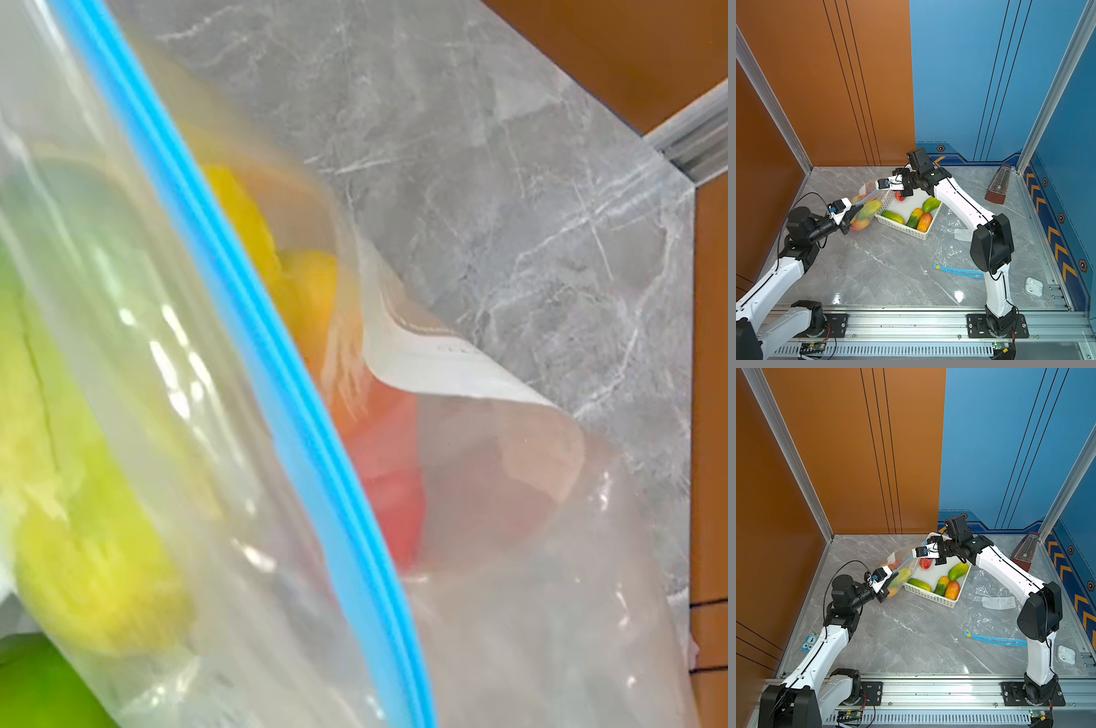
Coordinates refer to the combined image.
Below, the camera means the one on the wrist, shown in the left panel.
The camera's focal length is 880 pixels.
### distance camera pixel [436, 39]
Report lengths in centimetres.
Around 53.6 cm.

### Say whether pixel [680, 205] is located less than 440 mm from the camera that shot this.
No.

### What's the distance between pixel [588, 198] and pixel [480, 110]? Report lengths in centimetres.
Around 9.6 cm.

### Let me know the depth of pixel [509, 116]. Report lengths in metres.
Around 0.555 m.

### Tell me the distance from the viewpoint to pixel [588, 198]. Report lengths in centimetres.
Around 57.5 cm.

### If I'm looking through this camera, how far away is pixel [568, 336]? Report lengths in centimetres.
Around 52.0 cm.

